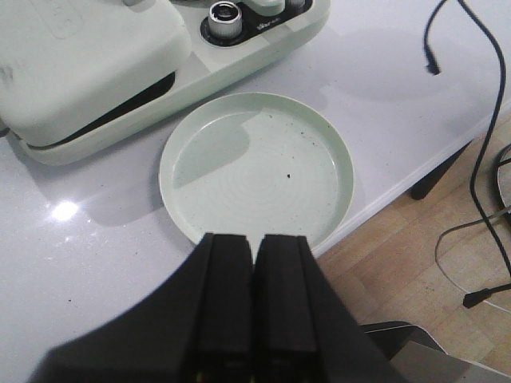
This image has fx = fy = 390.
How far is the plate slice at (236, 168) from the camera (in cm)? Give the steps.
Physical size ≈ 18.4 cm
Edges: (162, 156), (352, 188)
Apparent size = √((352 - 162)² + (188 - 156)²) = 193 px
Distance = focal length · physical size / apparent size = 390 · 18.4 / 193 = 37.2 cm
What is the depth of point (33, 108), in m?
0.295
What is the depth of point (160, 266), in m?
0.342
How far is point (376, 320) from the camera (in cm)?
107.7
